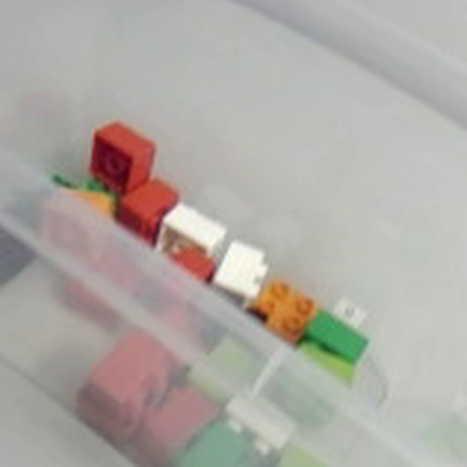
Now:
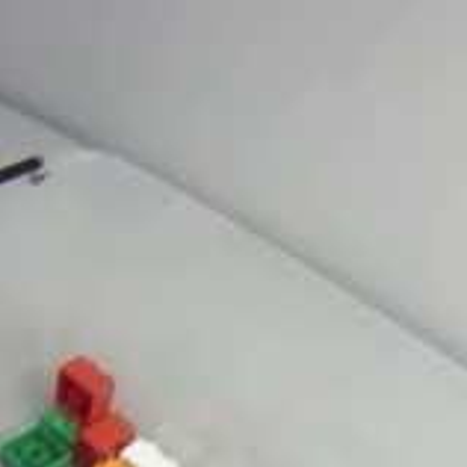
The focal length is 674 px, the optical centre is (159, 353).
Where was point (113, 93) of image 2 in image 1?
out of view
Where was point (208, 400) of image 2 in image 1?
[256, 155]
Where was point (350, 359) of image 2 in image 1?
[410, 98]
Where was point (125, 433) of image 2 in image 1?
[168, 198]
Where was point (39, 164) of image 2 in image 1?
out of view
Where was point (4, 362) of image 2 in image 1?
[32, 133]
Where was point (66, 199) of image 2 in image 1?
out of view
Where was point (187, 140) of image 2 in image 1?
out of view
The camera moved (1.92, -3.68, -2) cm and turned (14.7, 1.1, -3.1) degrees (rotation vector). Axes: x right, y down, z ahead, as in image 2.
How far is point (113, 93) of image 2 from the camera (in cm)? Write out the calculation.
Match in image 1: out of view, so can't triangulate
Estimated depth ≈ 69.7 cm
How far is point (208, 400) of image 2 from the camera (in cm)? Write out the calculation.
Match in image 1: (256, 155)
Lens distortion: too large to triangulate
Estimated depth ≈ 36.7 cm
